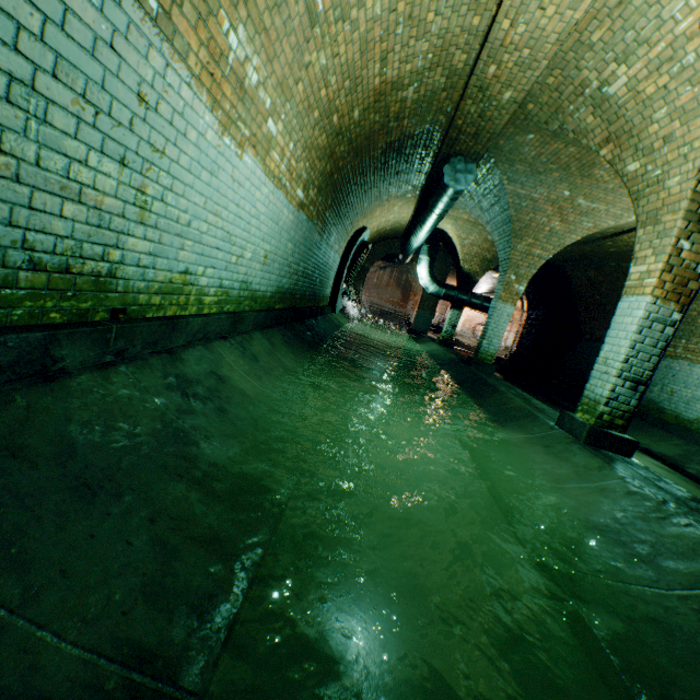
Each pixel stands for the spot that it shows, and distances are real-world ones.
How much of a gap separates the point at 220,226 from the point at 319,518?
2.65m

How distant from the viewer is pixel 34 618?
3.34 ft

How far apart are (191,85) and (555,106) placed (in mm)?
5088

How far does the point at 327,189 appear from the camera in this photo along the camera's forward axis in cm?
655

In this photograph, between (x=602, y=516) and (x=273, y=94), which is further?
(x=273, y=94)

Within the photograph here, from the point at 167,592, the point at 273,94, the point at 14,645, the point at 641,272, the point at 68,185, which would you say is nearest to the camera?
the point at 14,645

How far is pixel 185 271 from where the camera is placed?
2930 mm

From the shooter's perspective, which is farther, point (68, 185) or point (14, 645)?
point (68, 185)

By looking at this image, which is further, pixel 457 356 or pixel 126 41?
pixel 457 356

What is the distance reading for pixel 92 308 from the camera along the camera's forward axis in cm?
209

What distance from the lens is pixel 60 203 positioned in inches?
66.5

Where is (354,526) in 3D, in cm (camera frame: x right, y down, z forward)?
(3, 109, 215)

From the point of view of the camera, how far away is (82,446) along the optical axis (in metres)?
1.61

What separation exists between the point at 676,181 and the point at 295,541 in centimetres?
523

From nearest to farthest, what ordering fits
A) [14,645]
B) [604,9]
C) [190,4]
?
1. [14,645]
2. [190,4]
3. [604,9]

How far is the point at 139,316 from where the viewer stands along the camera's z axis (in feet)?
8.33

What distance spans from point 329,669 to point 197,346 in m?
2.57

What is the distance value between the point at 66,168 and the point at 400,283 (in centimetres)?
3277

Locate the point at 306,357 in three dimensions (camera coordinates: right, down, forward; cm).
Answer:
(-68, 11, 554)

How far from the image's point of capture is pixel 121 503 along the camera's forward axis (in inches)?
59.3

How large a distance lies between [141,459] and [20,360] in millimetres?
713

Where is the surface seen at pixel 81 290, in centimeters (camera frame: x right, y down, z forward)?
(-151, -34, 197)

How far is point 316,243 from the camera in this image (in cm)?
743
